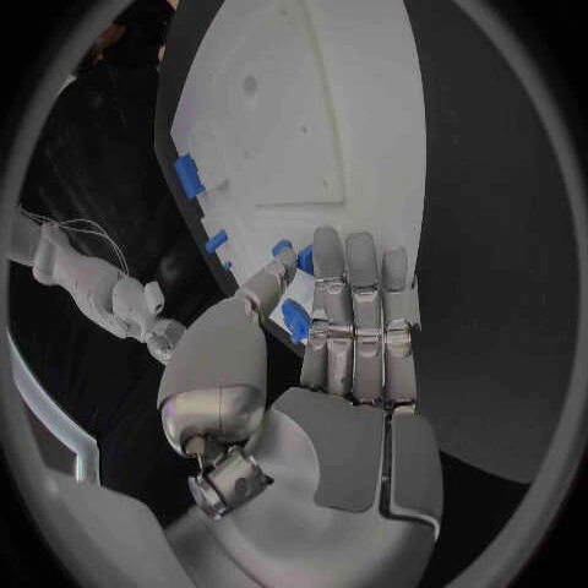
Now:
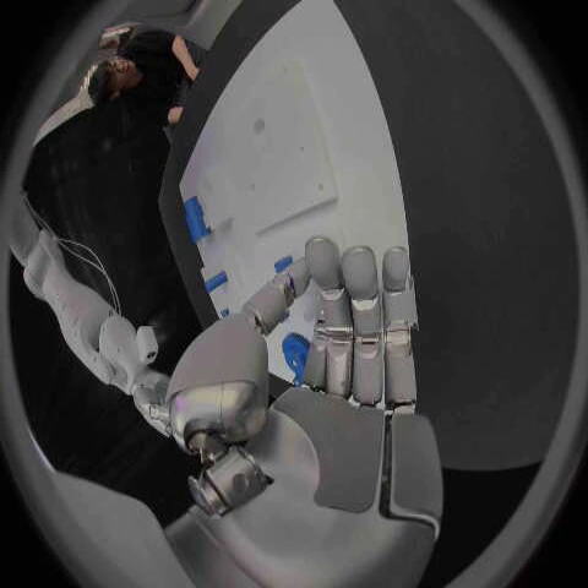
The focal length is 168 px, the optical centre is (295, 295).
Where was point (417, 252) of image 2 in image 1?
[425, 279]
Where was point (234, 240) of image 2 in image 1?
[232, 203]
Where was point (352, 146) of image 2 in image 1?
[372, 138]
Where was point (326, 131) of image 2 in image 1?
[339, 108]
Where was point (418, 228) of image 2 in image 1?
[432, 258]
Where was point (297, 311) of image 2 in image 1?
[297, 284]
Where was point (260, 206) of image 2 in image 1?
[257, 180]
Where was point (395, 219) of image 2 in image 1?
[408, 243]
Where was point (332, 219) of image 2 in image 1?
[338, 217]
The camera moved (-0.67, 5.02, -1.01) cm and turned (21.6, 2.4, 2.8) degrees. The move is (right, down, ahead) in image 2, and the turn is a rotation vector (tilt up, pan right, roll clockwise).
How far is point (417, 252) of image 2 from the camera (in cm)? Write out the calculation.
Match in image 1: (425, 279)
Lens distortion: too large to triangulate
Estimated depth ≈ 10.8 cm
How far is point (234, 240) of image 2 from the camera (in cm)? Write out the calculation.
Match in image 1: (232, 203)
Lens distortion: too large to triangulate
Estimated depth ≈ 22.8 cm
